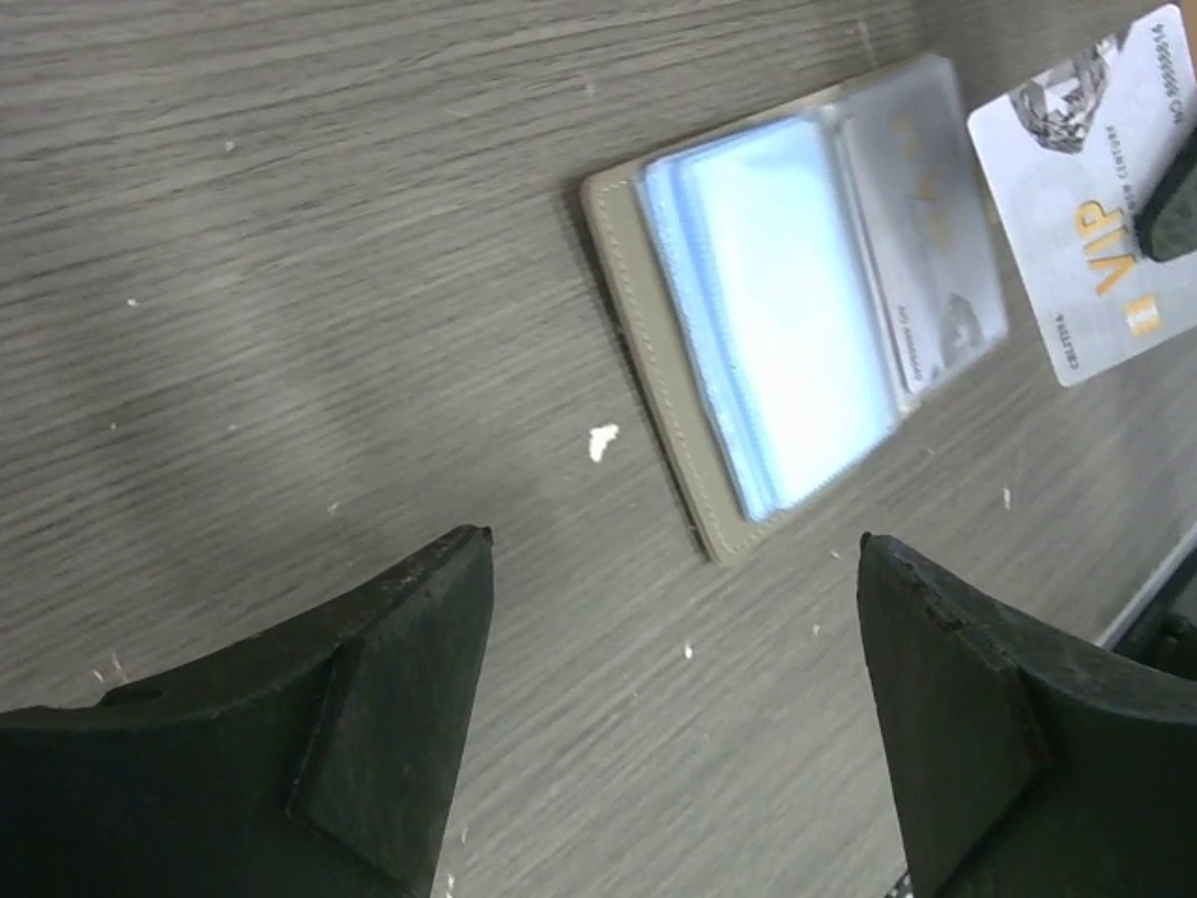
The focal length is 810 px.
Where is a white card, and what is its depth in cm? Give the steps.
Location: (1080, 135)
Opposite edges: (1071, 61), (1169, 338)
Span in the image = √((1169 − 1071)² + (338 − 61)²) = 294 px
Real span ≈ 8.0 cm
Depth = focal length × real span ÷ span in the image = 810 × 8.0 ÷ 294 = 22.0 cm
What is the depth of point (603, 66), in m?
0.19
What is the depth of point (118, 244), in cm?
13.4
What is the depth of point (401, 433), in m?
0.17
